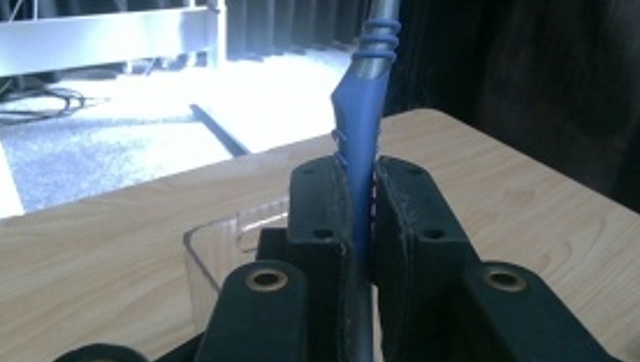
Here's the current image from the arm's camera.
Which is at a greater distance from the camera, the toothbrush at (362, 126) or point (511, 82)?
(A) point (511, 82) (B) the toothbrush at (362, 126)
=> (A)
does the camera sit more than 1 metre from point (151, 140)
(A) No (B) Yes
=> (B)
